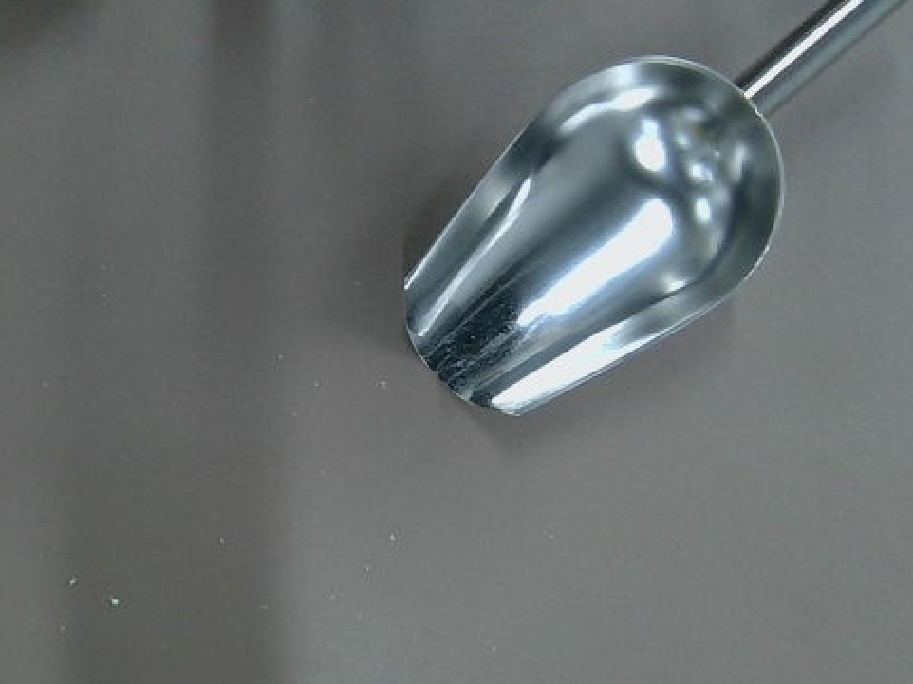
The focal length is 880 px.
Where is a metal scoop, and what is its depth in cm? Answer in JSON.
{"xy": [633, 206], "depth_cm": 34.2}
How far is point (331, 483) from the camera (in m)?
0.37
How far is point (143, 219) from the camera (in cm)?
36.8
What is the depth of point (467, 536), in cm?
36.4
